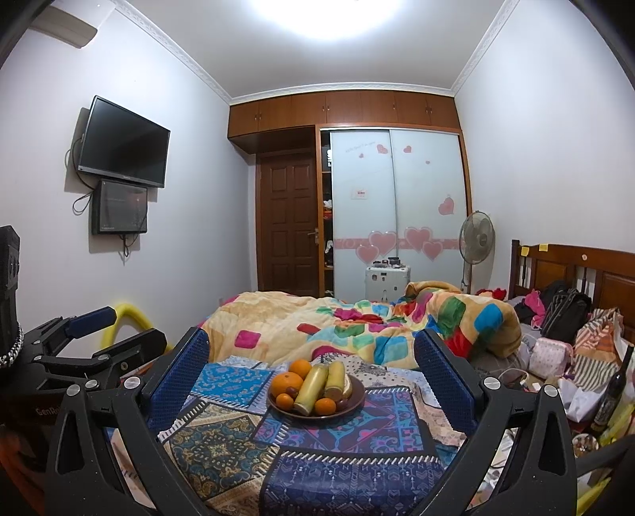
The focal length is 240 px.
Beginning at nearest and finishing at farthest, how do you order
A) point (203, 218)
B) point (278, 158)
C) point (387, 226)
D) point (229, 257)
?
point (203, 218) < point (387, 226) < point (229, 257) < point (278, 158)

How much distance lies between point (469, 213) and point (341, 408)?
2.38m

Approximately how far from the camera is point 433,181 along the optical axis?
2103 millimetres

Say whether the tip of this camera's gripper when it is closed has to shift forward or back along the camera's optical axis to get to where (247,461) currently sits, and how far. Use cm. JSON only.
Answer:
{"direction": "forward", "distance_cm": 13.3}

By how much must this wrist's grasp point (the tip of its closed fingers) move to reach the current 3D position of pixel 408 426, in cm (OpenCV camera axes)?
(16.6, 24.1, 19.6)

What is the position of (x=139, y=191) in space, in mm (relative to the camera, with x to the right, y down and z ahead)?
(-1046, -441, 1202)

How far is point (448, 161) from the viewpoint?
204.1 centimetres

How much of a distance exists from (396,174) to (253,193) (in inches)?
71.34

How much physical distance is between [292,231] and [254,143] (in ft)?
3.91

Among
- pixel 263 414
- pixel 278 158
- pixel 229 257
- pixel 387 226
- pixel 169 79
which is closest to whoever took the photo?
pixel 263 414

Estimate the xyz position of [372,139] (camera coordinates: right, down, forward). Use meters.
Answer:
(0.622, -1.248, 2.188)

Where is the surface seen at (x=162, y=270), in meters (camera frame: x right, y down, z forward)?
(-1.059, 0.050, 1.540)

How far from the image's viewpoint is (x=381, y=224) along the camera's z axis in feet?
7.40

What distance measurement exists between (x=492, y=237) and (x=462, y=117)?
4.367ft

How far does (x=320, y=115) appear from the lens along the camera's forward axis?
7.229 ft

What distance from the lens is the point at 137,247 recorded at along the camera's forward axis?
1.29 m

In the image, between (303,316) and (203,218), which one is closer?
(303,316)

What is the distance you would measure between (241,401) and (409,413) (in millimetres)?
330

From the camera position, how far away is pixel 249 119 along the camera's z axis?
2.34 metres

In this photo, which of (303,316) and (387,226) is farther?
(387,226)

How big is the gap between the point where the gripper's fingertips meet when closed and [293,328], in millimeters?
800

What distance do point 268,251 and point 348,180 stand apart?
4.508ft

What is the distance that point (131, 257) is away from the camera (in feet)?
4.07

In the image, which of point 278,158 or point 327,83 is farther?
point 278,158

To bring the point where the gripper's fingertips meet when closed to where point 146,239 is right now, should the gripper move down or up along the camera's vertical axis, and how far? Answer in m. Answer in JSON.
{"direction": "up", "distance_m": 0.199}

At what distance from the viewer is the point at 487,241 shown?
5.229ft

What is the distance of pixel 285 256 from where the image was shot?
3057 millimetres
